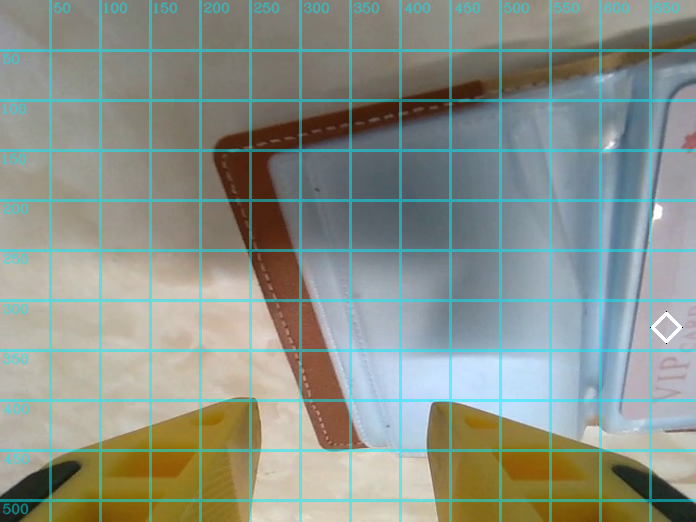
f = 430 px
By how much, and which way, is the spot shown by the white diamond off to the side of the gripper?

7.4 centimeters right.

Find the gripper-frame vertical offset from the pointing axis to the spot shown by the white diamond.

1.6 centimeters up.

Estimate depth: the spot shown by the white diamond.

9.8 centimeters.

